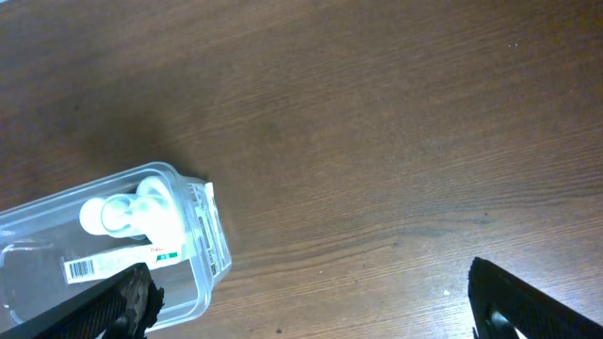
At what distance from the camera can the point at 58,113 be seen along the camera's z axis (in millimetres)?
379

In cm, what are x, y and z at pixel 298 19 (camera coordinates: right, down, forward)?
(-0.1, -17.2, 35.1)

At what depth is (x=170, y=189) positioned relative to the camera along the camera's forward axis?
0.25m

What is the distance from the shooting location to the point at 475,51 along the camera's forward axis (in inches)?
12.83

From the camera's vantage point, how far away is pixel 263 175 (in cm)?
34.5

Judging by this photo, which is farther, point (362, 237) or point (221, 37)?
point (221, 37)

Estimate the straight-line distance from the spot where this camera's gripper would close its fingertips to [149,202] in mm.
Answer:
195

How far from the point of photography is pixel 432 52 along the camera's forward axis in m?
0.33

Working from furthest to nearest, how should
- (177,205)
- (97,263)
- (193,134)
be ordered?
(193,134) → (97,263) → (177,205)

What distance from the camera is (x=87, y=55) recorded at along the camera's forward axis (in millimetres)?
379

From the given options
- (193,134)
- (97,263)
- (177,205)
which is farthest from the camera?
(193,134)

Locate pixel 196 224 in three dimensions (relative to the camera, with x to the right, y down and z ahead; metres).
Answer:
(-0.093, 0.051, 0.276)

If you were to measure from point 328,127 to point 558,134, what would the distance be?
23.6 centimetres

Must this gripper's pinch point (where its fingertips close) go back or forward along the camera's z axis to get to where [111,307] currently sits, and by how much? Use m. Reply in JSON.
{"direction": "back", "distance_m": 0.023}

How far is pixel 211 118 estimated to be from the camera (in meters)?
0.35

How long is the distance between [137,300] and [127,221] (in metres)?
0.19

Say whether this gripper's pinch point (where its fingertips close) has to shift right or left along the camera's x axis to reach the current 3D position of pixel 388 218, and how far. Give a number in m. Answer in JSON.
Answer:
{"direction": "right", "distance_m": 0.096}

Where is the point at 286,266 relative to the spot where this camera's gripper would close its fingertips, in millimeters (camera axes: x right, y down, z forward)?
(-13, 73, 242)

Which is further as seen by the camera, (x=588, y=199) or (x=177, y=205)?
(x=588, y=199)

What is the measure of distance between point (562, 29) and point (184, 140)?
427 millimetres

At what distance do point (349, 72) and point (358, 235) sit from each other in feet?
0.59

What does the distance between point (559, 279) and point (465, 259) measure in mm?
90

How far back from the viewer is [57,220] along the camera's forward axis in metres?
0.37

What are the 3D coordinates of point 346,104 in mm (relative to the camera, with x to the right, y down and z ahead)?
(53, -70, 339)

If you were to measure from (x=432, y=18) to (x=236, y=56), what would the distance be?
8.84 inches

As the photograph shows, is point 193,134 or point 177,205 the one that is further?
point 193,134

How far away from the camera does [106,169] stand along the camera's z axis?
14.45 inches
